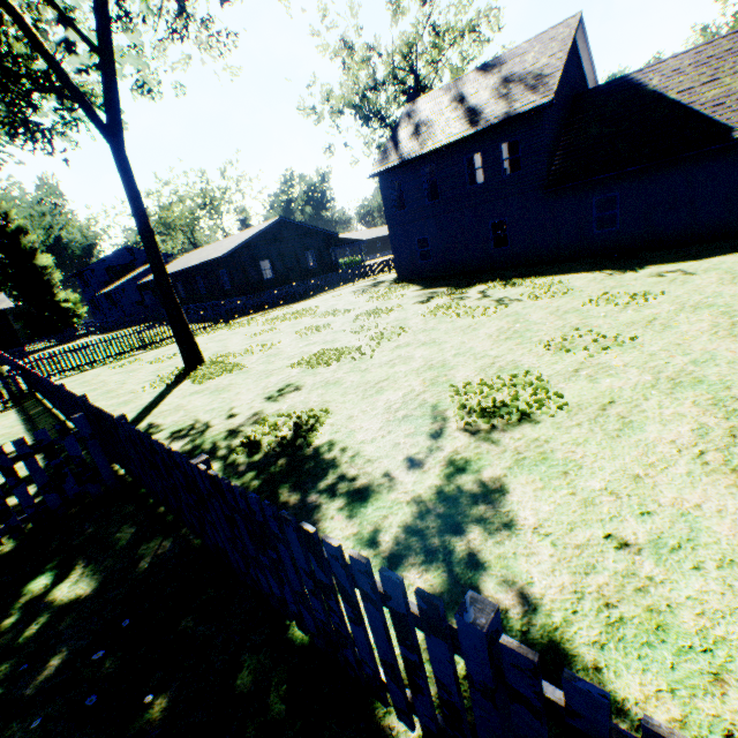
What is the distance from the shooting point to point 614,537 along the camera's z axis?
301cm

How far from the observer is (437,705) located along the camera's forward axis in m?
2.21

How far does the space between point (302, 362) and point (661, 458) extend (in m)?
8.38

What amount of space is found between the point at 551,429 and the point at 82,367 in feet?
72.9

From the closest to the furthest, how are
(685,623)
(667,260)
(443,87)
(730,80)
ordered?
1. (685,623)
2. (667,260)
3. (730,80)
4. (443,87)

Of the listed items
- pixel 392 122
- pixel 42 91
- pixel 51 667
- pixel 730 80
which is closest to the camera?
pixel 51 667

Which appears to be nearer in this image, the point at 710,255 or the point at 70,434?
the point at 70,434

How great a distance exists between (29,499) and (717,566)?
7.37 meters

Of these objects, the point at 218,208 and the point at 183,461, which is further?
the point at 218,208

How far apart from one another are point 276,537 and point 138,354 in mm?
20740

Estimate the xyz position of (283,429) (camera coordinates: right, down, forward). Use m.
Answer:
(-1.50, 1.06, 6.45)

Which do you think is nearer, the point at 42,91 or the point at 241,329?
the point at 42,91

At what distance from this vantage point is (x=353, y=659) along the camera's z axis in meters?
2.25

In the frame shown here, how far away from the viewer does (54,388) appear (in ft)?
29.5

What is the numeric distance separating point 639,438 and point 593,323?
16.0 feet

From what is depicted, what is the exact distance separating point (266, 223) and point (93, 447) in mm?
30635

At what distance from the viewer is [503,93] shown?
19.0 meters

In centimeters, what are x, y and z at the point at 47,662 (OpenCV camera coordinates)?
(-267, 244, 307)

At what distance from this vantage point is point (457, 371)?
23.7ft

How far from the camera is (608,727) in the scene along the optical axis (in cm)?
107

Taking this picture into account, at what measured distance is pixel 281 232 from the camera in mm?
32438

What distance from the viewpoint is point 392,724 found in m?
2.17

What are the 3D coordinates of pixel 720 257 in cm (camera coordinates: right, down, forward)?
(1092, -346, 1148)
